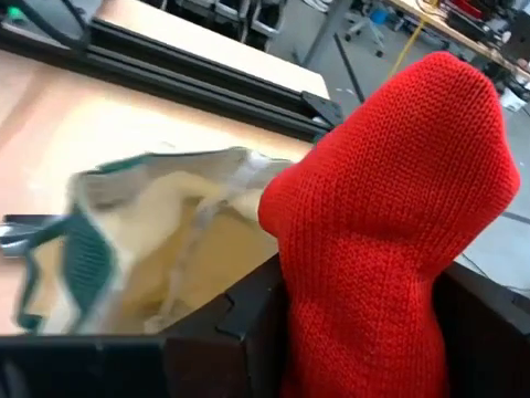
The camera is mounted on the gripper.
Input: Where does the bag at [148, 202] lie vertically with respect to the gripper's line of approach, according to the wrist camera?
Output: up: 0.011 m
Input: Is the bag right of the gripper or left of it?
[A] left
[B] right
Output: [A]
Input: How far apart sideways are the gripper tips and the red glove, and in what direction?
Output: right: 0.002 m
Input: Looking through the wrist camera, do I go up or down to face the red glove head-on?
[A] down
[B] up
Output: [B]
